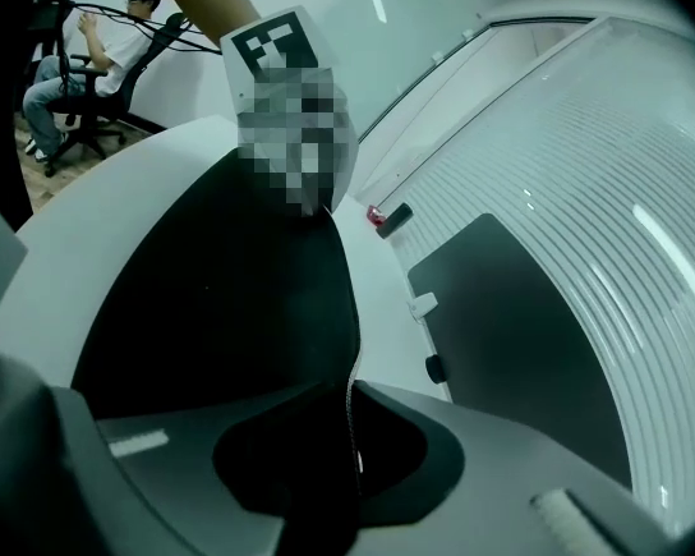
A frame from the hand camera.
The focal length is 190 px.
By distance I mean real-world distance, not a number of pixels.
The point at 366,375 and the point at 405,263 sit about 37.3 centimetres from each other.
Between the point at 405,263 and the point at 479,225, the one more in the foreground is the point at 479,225.
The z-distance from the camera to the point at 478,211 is 40.4 centimetres.
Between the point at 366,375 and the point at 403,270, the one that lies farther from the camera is the point at 403,270.
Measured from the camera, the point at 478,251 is 33.8 centimetres away.
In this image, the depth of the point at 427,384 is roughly 28.3 centimetres.
